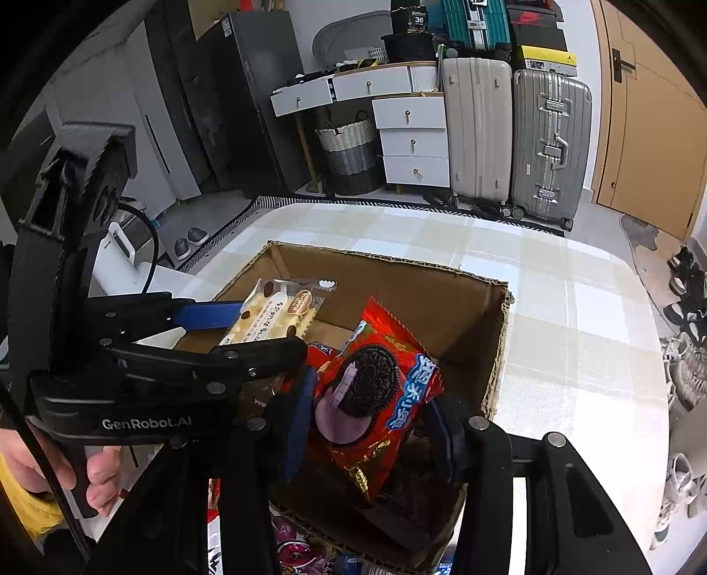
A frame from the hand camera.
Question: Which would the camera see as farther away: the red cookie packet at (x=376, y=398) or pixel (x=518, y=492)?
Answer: Pixel (x=518, y=492)

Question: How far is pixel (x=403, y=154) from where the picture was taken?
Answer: 151.5 cm

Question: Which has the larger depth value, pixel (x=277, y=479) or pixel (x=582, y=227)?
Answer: Pixel (x=582, y=227)

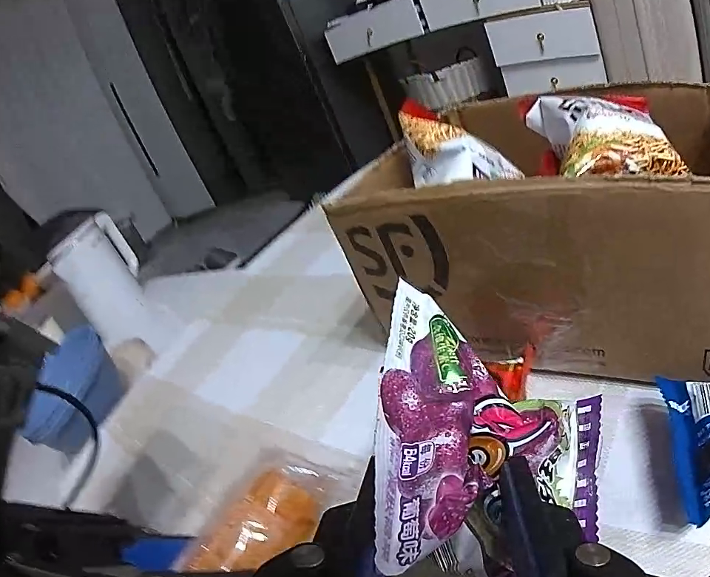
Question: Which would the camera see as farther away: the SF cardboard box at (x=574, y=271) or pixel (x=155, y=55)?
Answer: Pixel (x=155, y=55)

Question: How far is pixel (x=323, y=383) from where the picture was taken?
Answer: 30.8 cm

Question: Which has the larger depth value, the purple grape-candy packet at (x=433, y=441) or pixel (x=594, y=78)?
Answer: Pixel (x=594, y=78)

